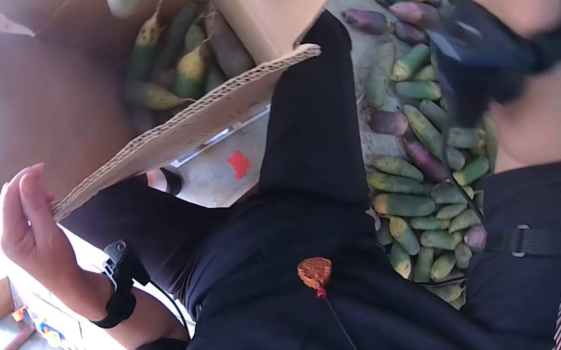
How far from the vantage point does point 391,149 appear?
767 millimetres

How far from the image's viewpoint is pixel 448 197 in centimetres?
67.4

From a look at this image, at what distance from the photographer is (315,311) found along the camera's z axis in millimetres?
207

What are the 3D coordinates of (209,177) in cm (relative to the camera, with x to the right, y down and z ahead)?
(-20.3, 0.7, 75.1)

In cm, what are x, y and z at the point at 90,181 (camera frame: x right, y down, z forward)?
(-13.3, 0.6, 15.4)

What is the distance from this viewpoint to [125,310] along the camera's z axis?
23.3 centimetres

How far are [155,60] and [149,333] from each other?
0.533 meters

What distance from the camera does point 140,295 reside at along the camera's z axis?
0.896ft

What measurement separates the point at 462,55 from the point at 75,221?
465 millimetres

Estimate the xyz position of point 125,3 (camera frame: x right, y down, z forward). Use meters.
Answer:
(-0.122, -0.138, 0.156)

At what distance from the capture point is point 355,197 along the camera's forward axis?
0.445 m

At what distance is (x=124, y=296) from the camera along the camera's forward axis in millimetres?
241

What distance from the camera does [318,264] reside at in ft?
0.877

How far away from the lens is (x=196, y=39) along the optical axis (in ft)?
1.717
